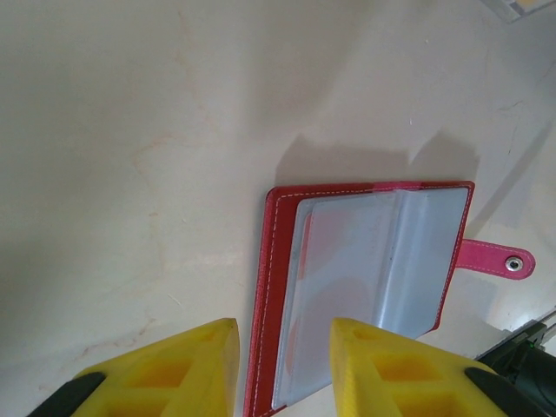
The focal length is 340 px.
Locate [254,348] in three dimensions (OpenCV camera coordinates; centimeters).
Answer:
(-1.0, 5.5, 13.4)

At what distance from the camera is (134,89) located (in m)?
0.087

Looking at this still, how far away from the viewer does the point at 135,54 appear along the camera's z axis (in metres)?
0.085

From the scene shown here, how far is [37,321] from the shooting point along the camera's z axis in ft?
0.290

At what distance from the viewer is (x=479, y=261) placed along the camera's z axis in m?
0.231

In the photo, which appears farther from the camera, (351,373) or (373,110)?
(373,110)

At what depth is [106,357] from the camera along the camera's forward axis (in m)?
0.103

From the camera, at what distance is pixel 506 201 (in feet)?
0.874

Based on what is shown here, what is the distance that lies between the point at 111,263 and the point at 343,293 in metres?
0.099

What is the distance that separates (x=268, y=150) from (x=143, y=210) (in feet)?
0.149

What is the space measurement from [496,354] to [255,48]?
420 millimetres

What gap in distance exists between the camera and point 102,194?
0.295 ft

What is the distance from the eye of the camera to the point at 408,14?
142 millimetres

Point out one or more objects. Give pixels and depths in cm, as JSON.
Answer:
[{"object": "card holder", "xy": [373, 252], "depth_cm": 16.0}]

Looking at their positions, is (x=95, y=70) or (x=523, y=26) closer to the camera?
(x=95, y=70)

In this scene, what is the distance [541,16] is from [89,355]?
0.990 feet

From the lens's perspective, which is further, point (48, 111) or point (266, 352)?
point (266, 352)

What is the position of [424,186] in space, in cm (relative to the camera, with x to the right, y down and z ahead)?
(7.6, -1.1, 17.8)
